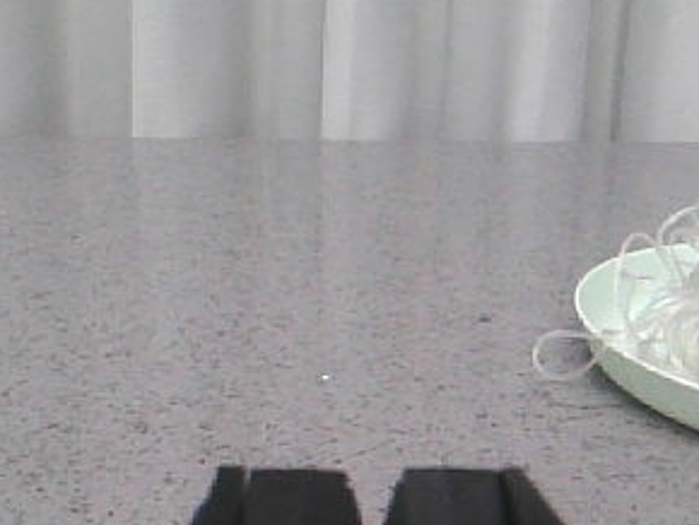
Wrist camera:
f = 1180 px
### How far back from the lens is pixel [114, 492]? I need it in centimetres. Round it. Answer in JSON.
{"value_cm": 34}

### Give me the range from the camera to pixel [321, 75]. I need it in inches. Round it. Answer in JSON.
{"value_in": 31}

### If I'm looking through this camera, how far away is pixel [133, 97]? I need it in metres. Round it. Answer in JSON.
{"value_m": 0.79}

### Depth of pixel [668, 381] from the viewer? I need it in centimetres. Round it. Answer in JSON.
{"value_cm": 37}

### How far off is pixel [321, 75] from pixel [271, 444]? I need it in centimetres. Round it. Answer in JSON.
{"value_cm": 47}

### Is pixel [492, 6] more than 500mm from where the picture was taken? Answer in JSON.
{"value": true}

